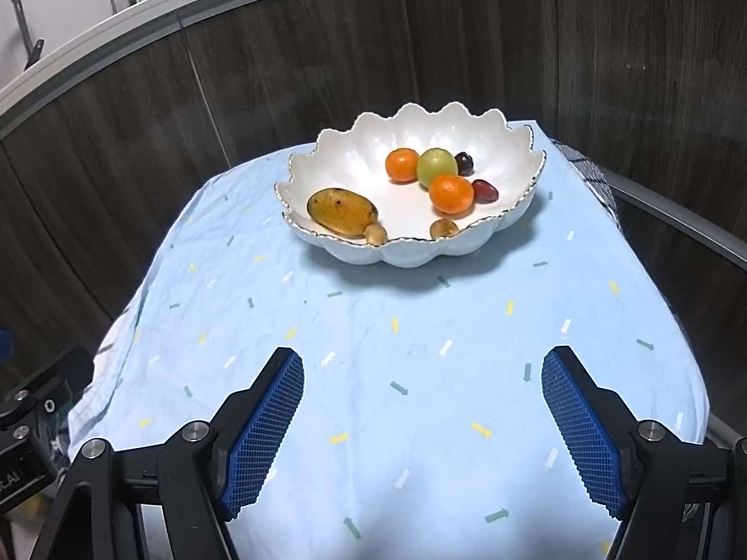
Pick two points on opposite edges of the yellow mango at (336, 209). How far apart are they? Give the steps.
Actual size: about 6.8 cm
Edge pixels: (310, 196), (369, 225)
Size in pixels = sqrt((369 - 310)^2 + (225 - 196)^2) = 66 px
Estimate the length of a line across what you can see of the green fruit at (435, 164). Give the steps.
Actual size: about 4.7 cm
Edge pixels: (416, 173), (454, 157)
Size in pixels = sqrt((454 - 416)^2 + (173 - 157)^2) = 41 px
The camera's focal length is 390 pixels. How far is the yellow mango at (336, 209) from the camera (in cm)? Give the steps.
Distance from the camera = focal length * actual size / size in pixels = 390 * 6.8 / 66 = 40.2 cm
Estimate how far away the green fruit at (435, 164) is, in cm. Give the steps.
Distance from the camera = focal length * actual size / size in pixels = 390 * 4.7 / 41 = 44.7 cm
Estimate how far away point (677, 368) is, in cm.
23.8
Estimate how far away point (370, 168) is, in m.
0.50
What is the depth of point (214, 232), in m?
0.46
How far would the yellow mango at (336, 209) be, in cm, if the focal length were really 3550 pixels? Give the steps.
Distance from the camera = focal length * actual size / size in pixels = 3550 * 6.8 / 66 = 365.8 cm
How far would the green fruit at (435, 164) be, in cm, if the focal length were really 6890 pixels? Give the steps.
Distance from the camera = focal length * actual size / size in pixels = 6890 * 4.7 / 41 = 789.8 cm
